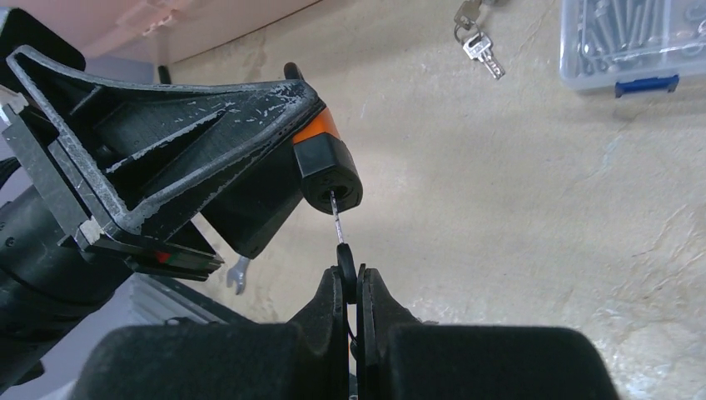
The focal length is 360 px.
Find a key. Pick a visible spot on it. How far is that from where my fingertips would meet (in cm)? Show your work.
Where the fingertips would meet: pixel (354, 269), depth ≈ 14.8 cm
Key: pixel (479, 43), depth ≈ 27.7 cm
Ahead = object depth − fingertip depth = 27.7 − 14.8 = 12.9 cm
Right of the fingertips ≈ 9.4 cm
Down from the fingertips ≈ -15.0 cm
Distance = √(ahead² + right² + down²) = √(12.9² + 9.4² + (-15.0)²) = 21.9 cm
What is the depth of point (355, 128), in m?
0.355
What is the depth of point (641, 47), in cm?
18.8
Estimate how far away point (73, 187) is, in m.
0.130
